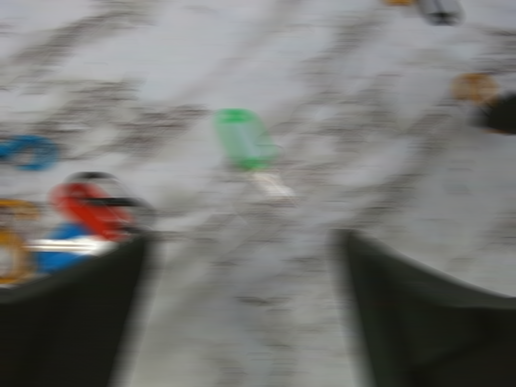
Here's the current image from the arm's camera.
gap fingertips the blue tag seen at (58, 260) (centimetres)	12.9
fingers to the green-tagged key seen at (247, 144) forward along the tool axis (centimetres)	8.9
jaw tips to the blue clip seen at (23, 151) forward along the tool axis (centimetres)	7.5
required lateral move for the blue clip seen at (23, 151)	left
